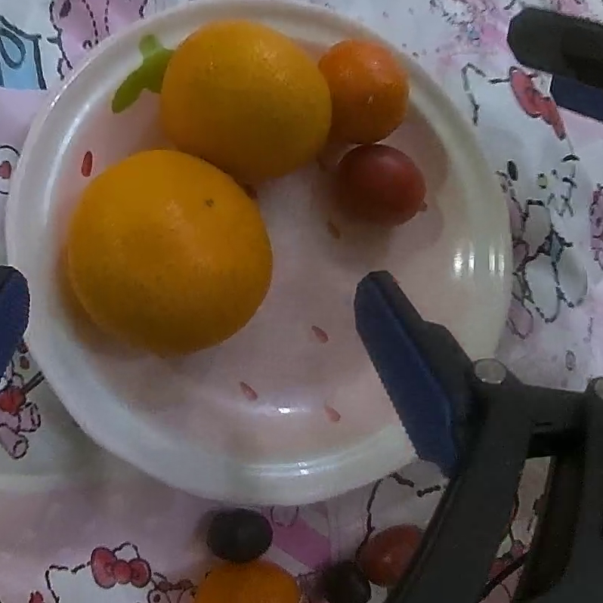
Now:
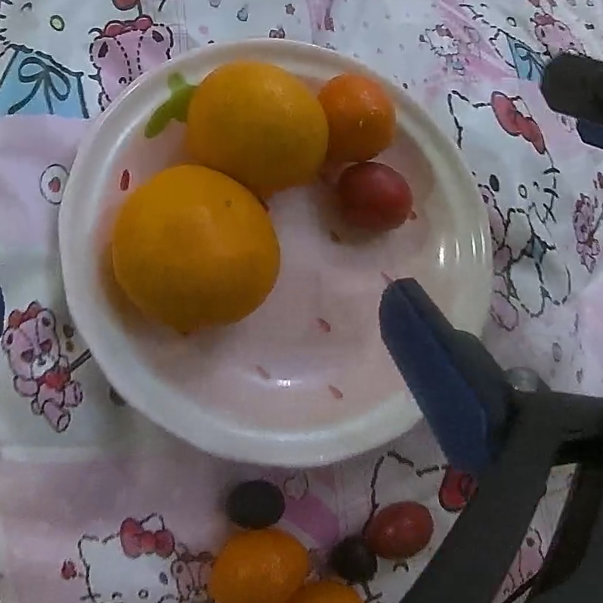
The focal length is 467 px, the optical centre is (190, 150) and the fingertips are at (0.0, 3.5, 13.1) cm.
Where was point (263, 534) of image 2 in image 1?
[250, 567]
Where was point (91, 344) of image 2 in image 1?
[43, 364]
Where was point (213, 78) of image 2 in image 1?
[194, 41]
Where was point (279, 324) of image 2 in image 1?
[268, 334]
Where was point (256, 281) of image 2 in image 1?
[239, 285]
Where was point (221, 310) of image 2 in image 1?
[197, 320]
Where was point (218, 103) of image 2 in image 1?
[199, 69]
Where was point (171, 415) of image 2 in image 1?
[141, 443]
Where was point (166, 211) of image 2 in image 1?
[131, 207]
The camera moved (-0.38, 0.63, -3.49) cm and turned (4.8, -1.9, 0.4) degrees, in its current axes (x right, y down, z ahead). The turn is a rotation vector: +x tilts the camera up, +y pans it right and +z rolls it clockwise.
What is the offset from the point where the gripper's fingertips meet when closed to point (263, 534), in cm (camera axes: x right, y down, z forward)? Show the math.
Match in image 1: (250, 567)
Lens distortion: too large to triangulate
Depth by eye ~ 13.5 cm
Right of the camera ~ 2.9 cm
Down from the camera ~ 15.1 cm
Offset = (right, down, depth) - fingertips = (2.9, 15.1, 13.5) - (0.0, 3.5, 13.1) = (2.9, 11.6, 0.4) cm
Is that point where the fingertips would close? no
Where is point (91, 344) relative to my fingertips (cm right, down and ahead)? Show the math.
Match in image 1: (43, 364)
Lens distortion: too large to triangulate
Depth by eye ~ 15.5 cm
Right of the camera ~ -3.6 cm
Down from the camera ~ 7.0 cm
Offset = (right, down, depth) - fingertips = (-3.6, 7.0, 15.5) - (0.0, 3.5, 13.1) = (-3.6, 3.5, 2.4) cm
Is that point where the fingertips would close? no
